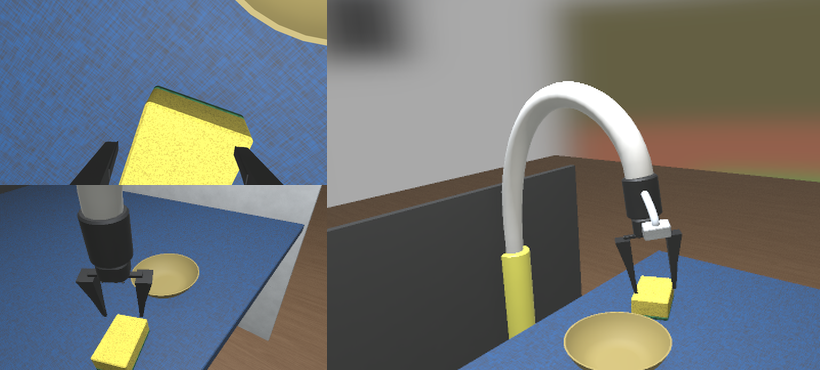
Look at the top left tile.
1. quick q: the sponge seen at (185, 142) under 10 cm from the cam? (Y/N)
N.
